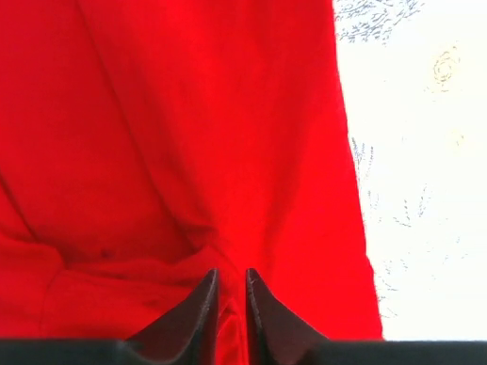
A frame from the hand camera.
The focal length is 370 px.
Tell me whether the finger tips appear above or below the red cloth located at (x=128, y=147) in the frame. below
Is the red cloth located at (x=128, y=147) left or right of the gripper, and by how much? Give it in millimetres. left 46 millimetres
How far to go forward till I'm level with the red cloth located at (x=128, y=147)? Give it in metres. 0.051 metres
